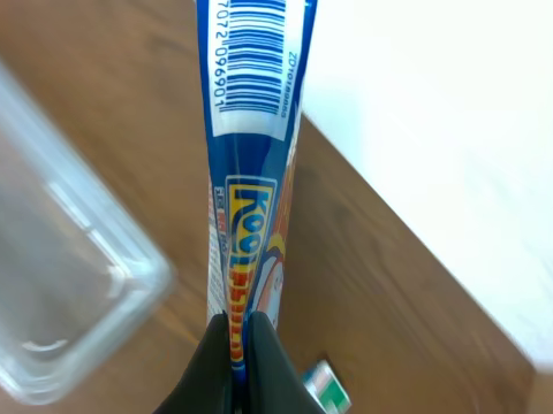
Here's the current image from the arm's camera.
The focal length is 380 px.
Figure out the depth difference between point (517, 362) and the closer point (392, 66)
=> Roughly 245 mm farther from the camera.
Quick one: depth of point (516, 205)?
=> I'd say 472 mm.
distance from camera to point (372, 209)?
=> 573 mm, roughly.
i need the depth for point (237, 178)
=> Around 81 mm.
Which has more distance from the camera: point (349, 116) or point (545, 384)?
=> Point (545, 384), it's more distant.
Please estimate how far point (237, 178) lies from point (517, 362).
=> They're about 759 mm apart.
Give an estimate of the distance between point (349, 116) and point (545, 384).
=> Looks like 561 mm.
